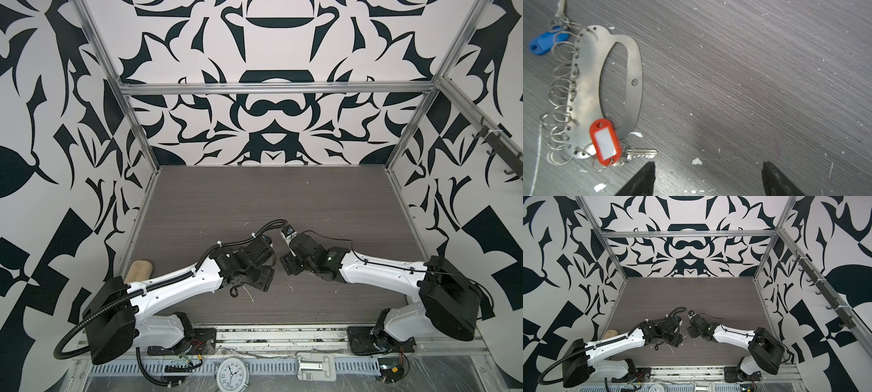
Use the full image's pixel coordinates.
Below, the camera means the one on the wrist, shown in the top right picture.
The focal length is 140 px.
(1) In the left-right direction, how far is the red tag near 605,142 from the fingers, in inches?
Solution: left by 4.5
(2) Along the approach direction, how far must the gripper still advance to reach the red tag near 605,142, in inches?
Solution: 2.0
